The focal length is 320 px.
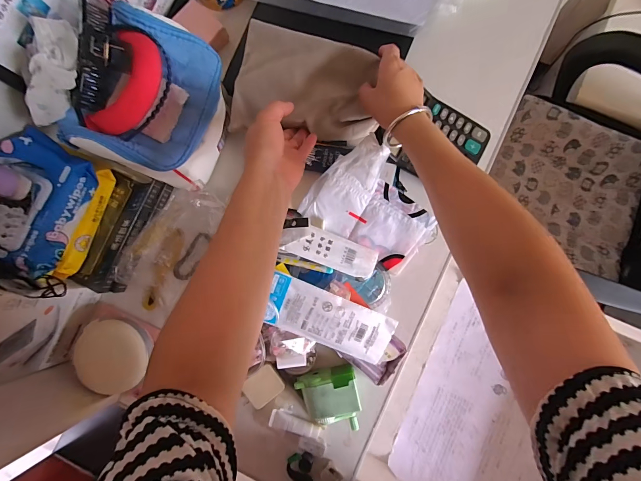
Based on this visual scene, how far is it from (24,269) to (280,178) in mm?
338

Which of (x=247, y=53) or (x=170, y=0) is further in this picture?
(x=170, y=0)

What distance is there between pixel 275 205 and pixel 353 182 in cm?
15.6

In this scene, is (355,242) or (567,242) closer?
(355,242)

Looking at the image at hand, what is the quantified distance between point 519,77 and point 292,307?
499mm

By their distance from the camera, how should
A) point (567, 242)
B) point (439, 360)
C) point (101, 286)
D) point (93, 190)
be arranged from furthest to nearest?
point (567, 242), point (439, 360), point (101, 286), point (93, 190)

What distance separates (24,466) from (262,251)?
5.346 ft

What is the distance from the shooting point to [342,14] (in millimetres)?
483

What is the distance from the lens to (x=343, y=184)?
448 millimetres

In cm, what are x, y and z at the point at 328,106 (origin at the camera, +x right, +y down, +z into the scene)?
(1.2, -18.6, 44.0)

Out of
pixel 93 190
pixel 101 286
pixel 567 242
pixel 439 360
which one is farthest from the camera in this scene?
pixel 567 242

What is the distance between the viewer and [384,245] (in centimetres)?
47.5

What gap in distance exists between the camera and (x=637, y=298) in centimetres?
63.8

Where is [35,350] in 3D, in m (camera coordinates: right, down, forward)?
(-0.392, 0.151, 0.433)

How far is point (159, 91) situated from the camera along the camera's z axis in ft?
1.246

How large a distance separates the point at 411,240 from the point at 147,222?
406mm

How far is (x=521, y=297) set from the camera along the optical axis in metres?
0.250

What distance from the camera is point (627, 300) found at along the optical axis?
0.648m

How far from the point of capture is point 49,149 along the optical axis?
1.314 feet

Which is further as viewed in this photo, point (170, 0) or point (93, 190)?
point (170, 0)

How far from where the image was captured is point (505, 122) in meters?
0.494

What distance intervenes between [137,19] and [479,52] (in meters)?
0.494

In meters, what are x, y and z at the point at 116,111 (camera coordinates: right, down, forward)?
(-0.246, -0.155, 0.379)
